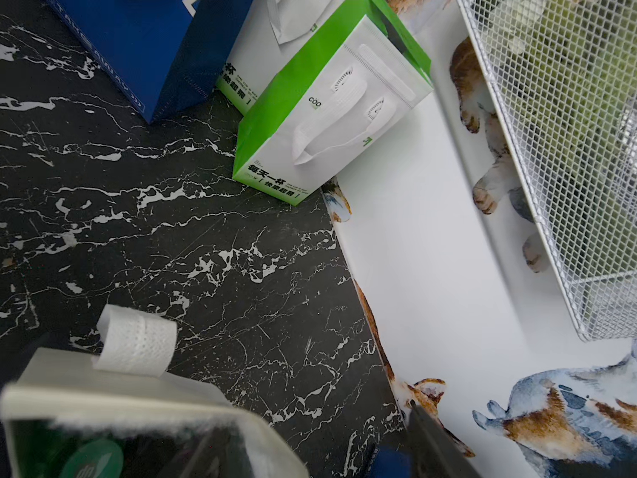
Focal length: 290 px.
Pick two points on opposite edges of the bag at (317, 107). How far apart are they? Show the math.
Actual size ≈ 26.9 cm
Edge pixels: (236, 179), (406, 30)
Size in pixels = √((406 - 236)² + (179 - 30)²) = 226 px
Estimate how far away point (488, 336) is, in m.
0.452
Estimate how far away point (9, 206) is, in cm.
26.3
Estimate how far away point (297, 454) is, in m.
0.397
